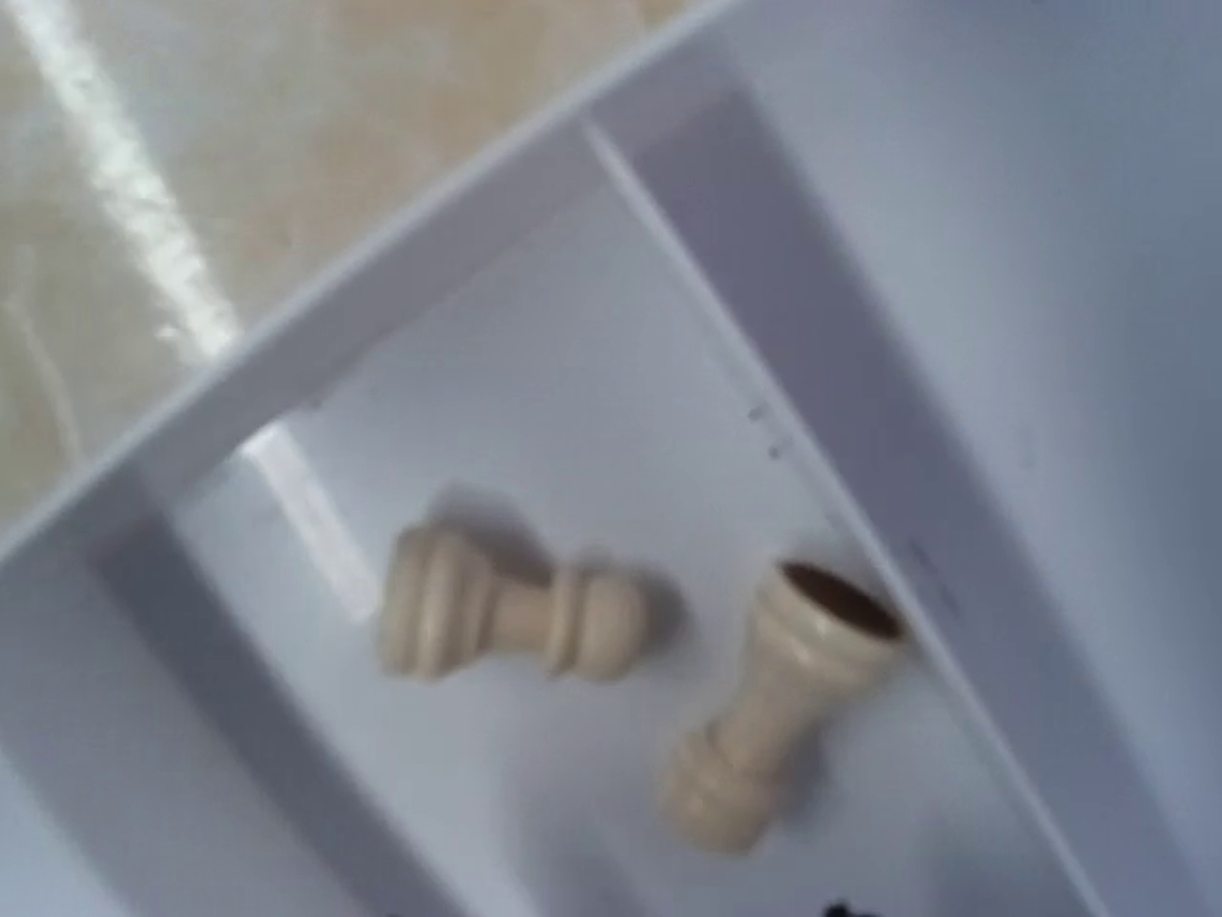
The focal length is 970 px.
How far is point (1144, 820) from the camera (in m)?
0.116
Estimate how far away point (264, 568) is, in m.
0.114
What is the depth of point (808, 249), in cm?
10.6
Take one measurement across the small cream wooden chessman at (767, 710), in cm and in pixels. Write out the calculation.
Physical size ≈ 3.5 cm
Edge pixels: (685, 835), (850, 587)
Apparent size = √((850 - 685)² + (835 - 587)²) = 298 px
